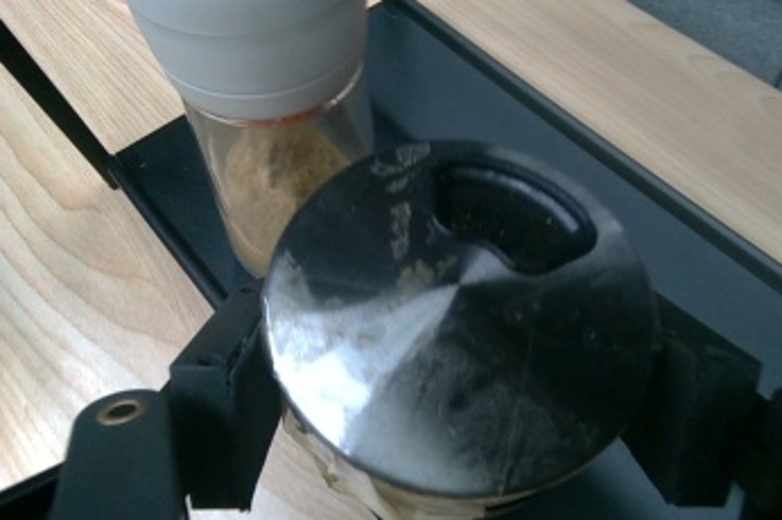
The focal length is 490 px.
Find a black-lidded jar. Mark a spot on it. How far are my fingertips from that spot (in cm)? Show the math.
Where the fingertips would meet: at (429, 300), depth ≈ 11.2 cm
Black-lidded jar: at (459, 310), depth ≈ 7.1 cm
Forward = object depth - fingertip depth = 7.1 - 11.2 = -4.1 cm
Right of the fingertips ≈ 0.1 cm
Down from the fingertips ≈ -0.1 cm
Total distance = √(forward² + right² + down²) = √((-4.1)² + 0.1² + (-0.1)²) = 4.1 cm
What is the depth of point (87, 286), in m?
0.229
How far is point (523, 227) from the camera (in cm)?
8.3
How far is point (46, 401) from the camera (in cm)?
20.5
